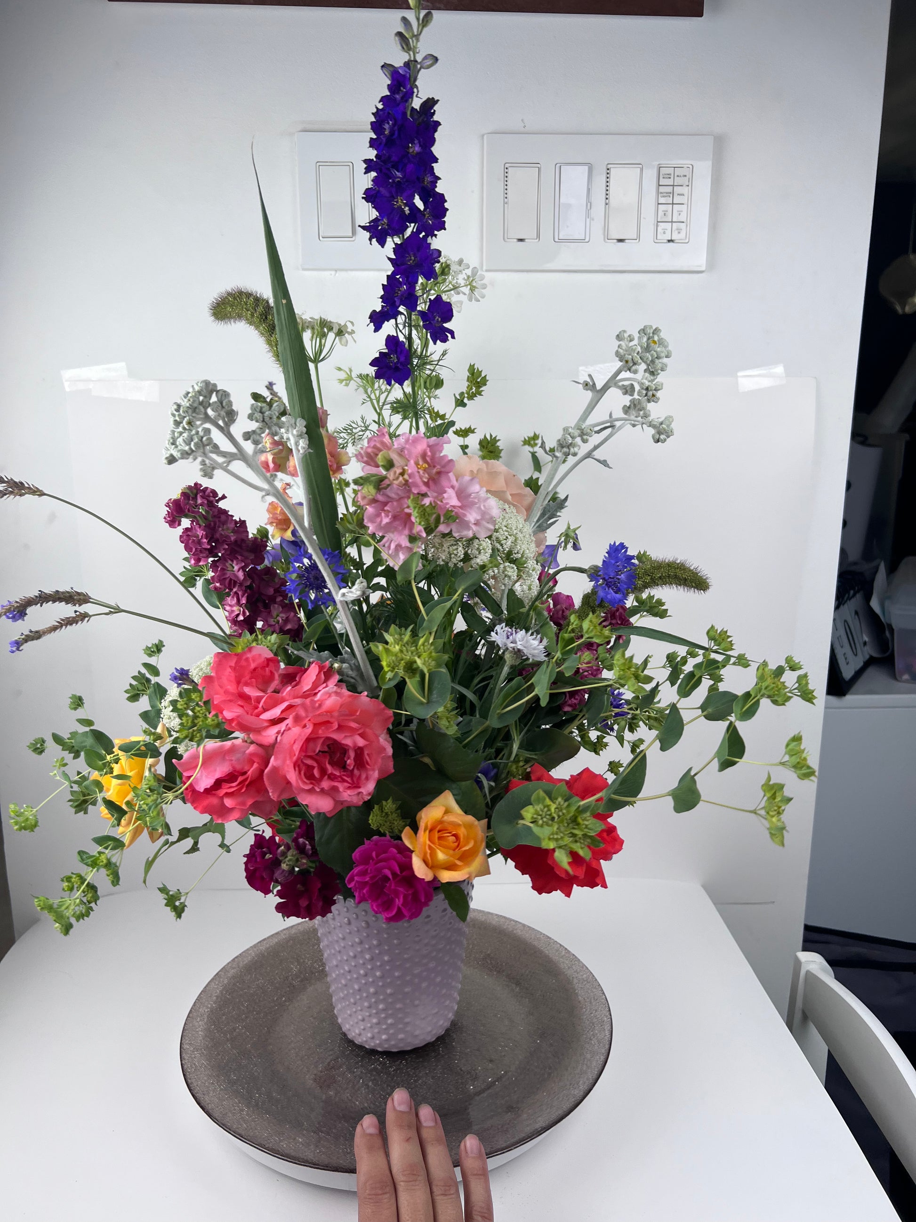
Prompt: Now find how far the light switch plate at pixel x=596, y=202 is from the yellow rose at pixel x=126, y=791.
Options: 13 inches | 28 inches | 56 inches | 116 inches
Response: 28 inches

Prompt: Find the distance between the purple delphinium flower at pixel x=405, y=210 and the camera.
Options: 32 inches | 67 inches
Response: 32 inches

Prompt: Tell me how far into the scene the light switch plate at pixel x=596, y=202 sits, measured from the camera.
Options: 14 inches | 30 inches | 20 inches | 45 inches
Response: 45 inches

